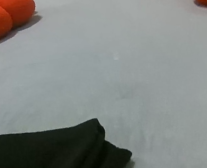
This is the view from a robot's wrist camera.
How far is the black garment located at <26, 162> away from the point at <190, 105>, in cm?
17.3 cm

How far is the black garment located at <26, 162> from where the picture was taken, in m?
0.146 m

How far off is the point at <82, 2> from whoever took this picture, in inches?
28.6 in

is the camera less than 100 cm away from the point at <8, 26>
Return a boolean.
true

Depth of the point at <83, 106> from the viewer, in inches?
10.2 in

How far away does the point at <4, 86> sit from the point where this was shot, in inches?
13.0 in

